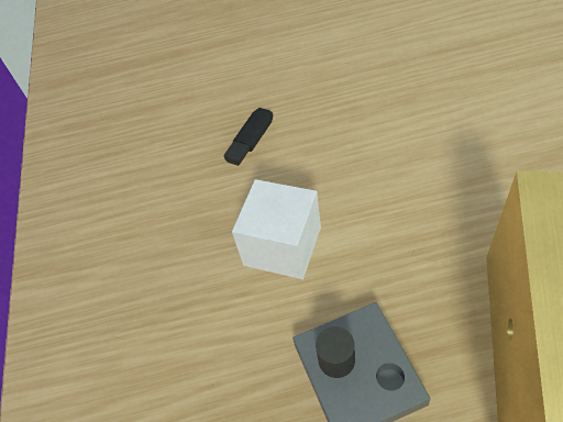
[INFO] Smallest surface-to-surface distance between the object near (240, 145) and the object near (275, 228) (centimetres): 5.0
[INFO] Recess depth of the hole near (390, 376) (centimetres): 1.0
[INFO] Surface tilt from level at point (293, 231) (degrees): 0
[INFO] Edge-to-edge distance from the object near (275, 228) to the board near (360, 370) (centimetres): 3.9
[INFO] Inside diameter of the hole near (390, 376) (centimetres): 1.6
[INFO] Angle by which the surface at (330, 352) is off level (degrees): 0
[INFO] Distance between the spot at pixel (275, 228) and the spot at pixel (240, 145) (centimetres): 11.1
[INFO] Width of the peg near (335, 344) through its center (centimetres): 2.1
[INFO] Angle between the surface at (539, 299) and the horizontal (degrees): 0
